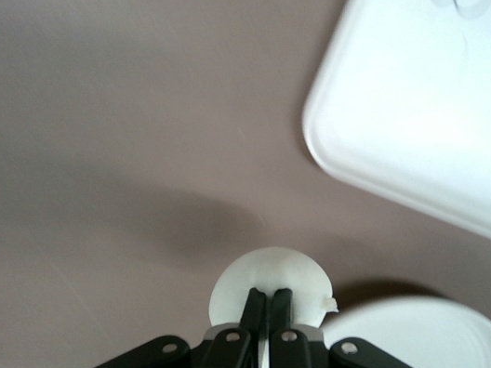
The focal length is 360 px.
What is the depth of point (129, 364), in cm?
10.1
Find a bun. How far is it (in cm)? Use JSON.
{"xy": [269, 282], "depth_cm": 15.9}
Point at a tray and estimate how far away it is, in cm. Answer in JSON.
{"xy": [457, 119], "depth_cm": 23.5}
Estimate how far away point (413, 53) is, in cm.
22.0
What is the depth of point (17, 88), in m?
0.207
